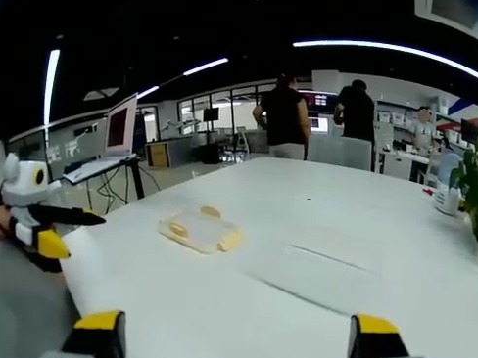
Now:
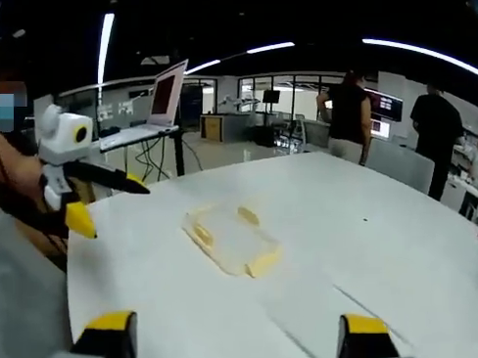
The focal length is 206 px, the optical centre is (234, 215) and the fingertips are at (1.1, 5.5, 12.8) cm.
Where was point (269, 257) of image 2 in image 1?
[234, 235]
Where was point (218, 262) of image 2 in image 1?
[194, 247]
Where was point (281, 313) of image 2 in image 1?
[255, 269]
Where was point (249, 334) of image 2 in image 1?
[234, 287]
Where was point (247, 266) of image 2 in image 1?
[219, 245]
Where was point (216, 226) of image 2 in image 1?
[187, 225]
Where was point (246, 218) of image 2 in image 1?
[209, 214]
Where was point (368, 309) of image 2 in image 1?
[328, 255]
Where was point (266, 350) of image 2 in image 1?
[251, 295]
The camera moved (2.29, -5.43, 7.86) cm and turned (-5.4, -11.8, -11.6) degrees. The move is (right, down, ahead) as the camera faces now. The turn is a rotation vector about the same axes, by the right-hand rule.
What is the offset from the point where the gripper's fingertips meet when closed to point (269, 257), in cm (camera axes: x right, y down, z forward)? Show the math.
In image 1: (234, 235)
Lens distortion: small
Without the rotation = (234, 235) rotated by (5.4, 11.8, 11.6) degrees = (275, 220)
Parallax in y = 220 − 257 = -37 px
Pixels from centre = 220 − 215 = 5 px
Depth = (focal length × move down − pixels from centre × move ahead) ÷ parallax = (206 × (-5.43) − 5 × 7.86) ÷ (-37) = (-1118.58 − 39.3) ÷ (-37) = -1157.88 ÷ (-37) = 31.3 cm
Right of the camera = (x − centre x) × depth ÷ focal length = (269 − 234) × 31.3 ÷ 206 = 5.3 cm
Down from the camera = (y − centre y) × depth ÷ focal length = (257 − 215) × 31.3 ÷ 206 = 6.4 cm
From the fingertips = (right, down, depth) − fingertips = (5.3, 6.4, 31.3) − (1.1, 5.5, 12.8) = (4.2, 0.9, 18.5) cm
If I closed now, would that point be between the fingertips? no
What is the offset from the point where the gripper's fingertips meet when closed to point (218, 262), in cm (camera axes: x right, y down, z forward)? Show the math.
In image 1: (194, 247)
Lens distortion: small
Without the rotation = (194, 247) rotated by (5.4, 11.8, 11.6) degrees = (233, 223)
Parallax in y = 223 − 262 = -39 px
Pixels from centre = 223 − 215 = 8 px
Depth = (focal length × move down − pixels from centre × move ahead) ÷ parallax = (206 × (-5.43) − 8 × 7.86) ÷ (-39) = (-1118.58 − 62.88) ÷ (-39) = -1181.46 ÷ (-39) = 30.3 cm
Right of the camera ≈ -2.4 cm
Down from the camera ≈ 7.1 cm
From the fingertips = (right, down, depth) − fingertips = (-2.4, 7.1, 30.3) − (1.1, 5.5, 12.8) = (-3.5, 1.6, 17.5) cm
If I closed now, would that point be between the fingertips? no
